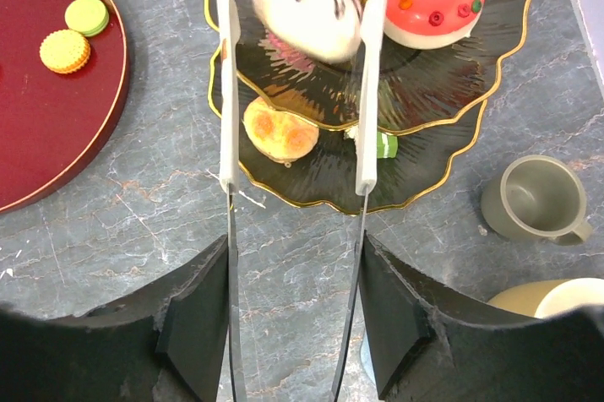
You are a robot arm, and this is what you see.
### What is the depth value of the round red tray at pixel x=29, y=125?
Depth: 36.5 centimeters.

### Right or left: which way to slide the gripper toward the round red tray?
It's left for the round red tray.

